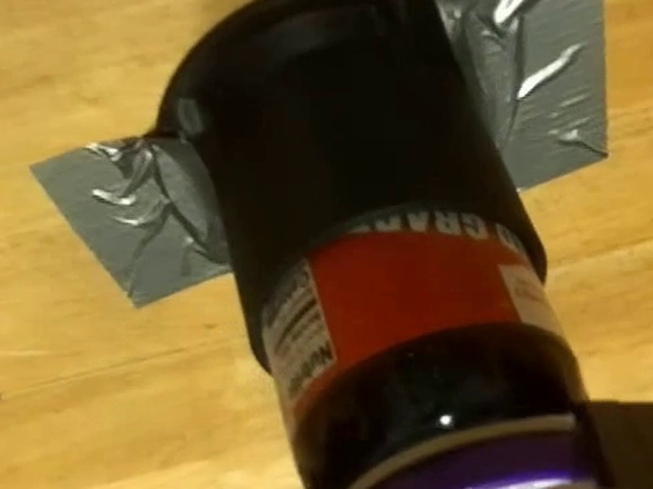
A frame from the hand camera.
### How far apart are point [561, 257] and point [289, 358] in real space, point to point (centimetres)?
17.6

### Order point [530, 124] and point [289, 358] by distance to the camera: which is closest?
point [289, 358]

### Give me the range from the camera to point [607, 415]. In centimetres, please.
15.3

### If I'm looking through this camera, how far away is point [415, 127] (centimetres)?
24.5

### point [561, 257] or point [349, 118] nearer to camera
point [349, 118]

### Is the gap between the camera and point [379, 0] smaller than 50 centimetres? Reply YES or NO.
YES

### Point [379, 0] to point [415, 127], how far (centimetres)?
3.8

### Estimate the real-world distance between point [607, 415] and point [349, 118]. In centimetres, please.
11.5

